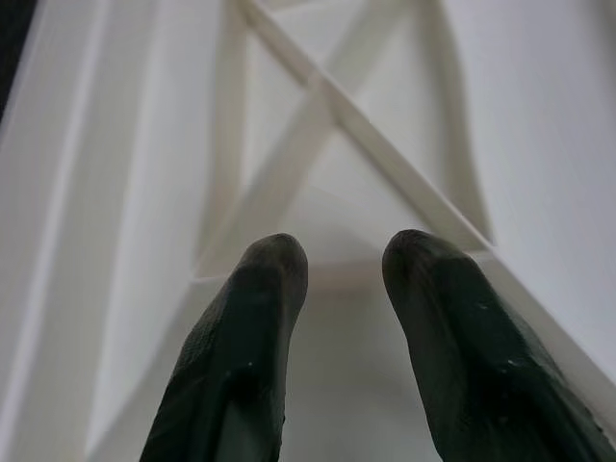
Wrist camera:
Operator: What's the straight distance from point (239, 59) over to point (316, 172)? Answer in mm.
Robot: About 79mm
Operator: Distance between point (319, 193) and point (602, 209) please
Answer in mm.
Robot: About 85mm
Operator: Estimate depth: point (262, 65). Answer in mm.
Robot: About 175mm
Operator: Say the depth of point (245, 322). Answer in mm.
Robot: About 63mm
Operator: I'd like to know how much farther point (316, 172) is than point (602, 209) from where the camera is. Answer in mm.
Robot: About 34mm
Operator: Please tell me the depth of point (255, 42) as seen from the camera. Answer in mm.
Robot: About 183mm
